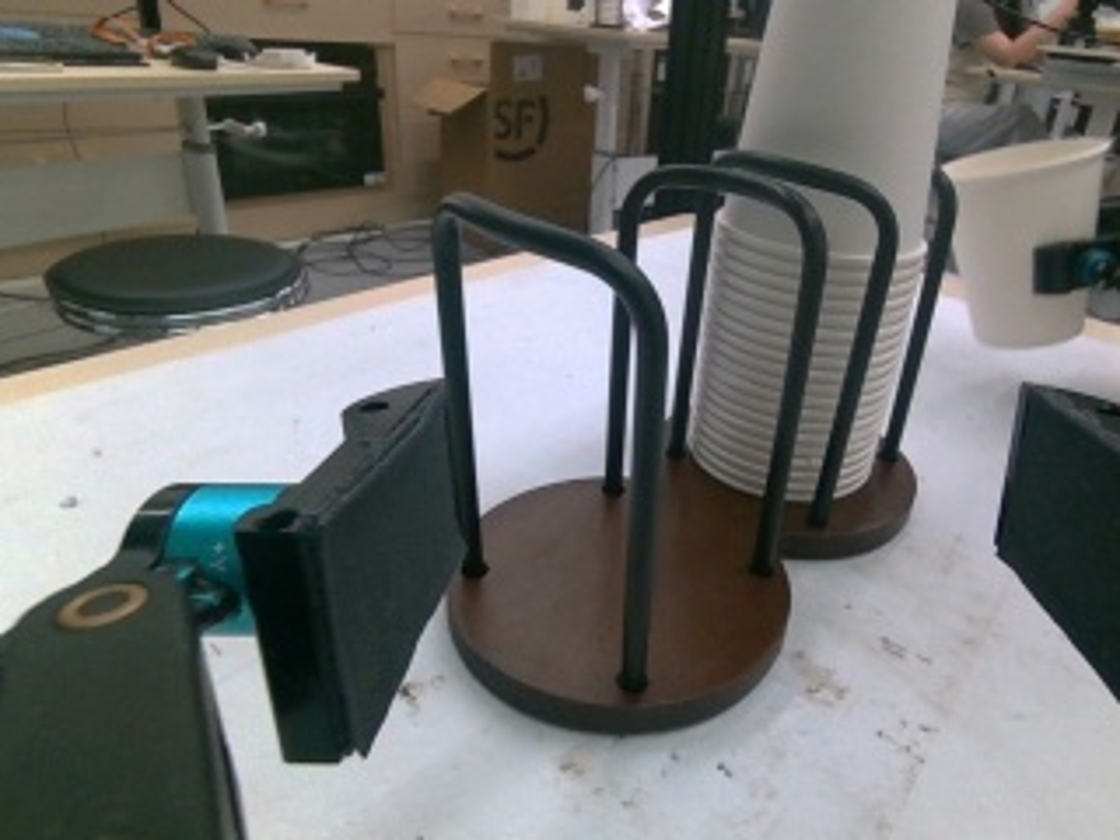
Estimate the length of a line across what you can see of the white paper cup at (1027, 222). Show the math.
Real span ≈ 10.5 cm
Edge pixels: (1027, 145), (1027, 344)
Span in pixels = 344 − 145 = 199 px
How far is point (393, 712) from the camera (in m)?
0.20
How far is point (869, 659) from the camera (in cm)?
23.3
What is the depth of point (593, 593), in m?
0.23
